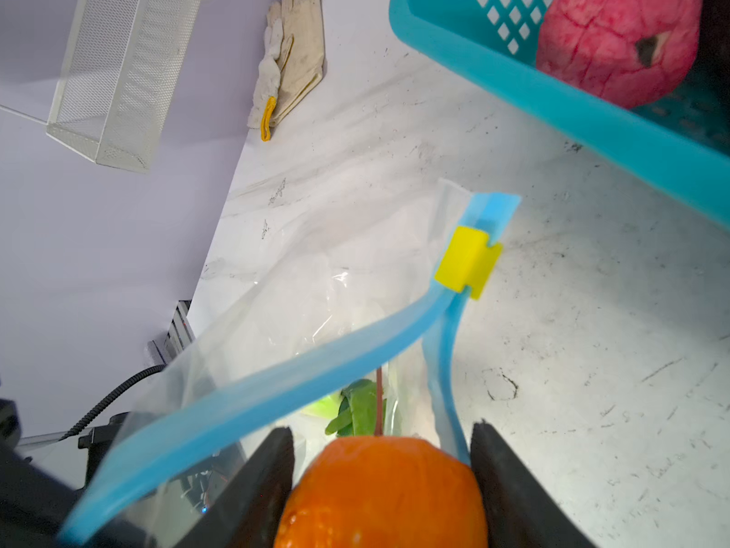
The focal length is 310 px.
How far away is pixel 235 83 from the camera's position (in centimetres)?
55.7

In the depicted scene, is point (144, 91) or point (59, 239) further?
point (59, 239)

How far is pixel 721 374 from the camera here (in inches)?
5.44

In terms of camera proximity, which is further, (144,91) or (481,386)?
(144,91)

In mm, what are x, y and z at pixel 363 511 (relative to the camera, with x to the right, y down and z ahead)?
(0, 47, 67)

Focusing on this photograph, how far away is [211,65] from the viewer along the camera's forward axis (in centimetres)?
52.7

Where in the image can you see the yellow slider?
[465, 261]

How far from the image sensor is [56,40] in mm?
410

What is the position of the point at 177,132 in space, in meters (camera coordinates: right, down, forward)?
(-0.321, -0.229, 0.537)

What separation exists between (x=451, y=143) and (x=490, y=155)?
0.039 metres

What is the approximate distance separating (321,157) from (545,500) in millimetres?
383

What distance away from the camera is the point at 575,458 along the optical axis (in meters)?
0.172

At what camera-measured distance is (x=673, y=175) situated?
8.3 cm

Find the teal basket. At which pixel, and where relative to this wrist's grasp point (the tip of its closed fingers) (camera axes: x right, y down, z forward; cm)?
(609, 142), offset (7.5, -8.7, -0.2)

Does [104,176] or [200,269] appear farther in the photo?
[200,269]

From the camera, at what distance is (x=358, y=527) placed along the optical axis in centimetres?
6.5

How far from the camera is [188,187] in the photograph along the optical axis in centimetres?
58.2

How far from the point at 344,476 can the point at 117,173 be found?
623mm

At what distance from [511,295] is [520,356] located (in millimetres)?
38
